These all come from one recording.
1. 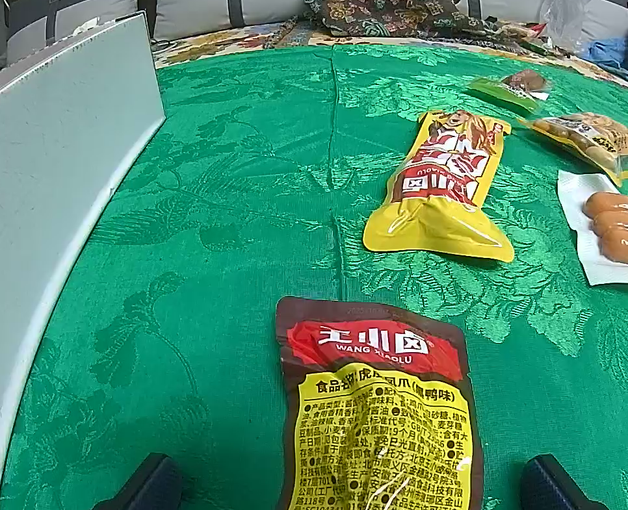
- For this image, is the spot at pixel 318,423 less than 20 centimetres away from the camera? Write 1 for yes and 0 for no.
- 1
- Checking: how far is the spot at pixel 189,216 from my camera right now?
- 20.1 centimetres
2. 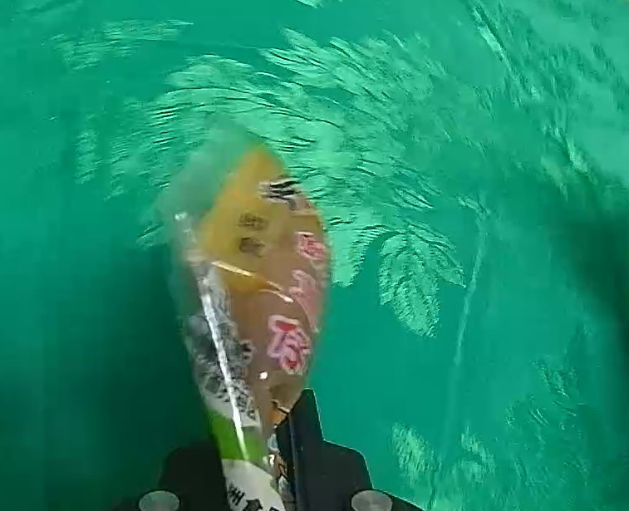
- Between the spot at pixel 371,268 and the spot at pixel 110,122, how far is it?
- 11.1 centimetres
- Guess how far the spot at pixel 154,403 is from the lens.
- 13.0 centimetres
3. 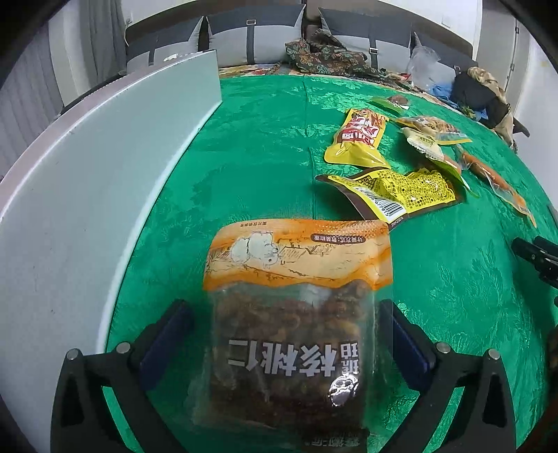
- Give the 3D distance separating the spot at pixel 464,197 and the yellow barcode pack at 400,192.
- 10.8 centimetres
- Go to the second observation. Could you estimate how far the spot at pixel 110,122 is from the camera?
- 17.9 centimetres
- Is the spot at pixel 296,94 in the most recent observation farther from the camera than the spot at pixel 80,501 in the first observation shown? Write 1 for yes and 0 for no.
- 1
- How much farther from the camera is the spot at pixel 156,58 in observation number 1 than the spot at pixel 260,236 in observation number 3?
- 78.3 centimetres
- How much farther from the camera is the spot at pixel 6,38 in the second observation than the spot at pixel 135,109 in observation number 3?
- 8.4 centimetres
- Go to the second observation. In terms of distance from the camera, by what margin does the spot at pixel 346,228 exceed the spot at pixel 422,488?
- 4.4 centimetres
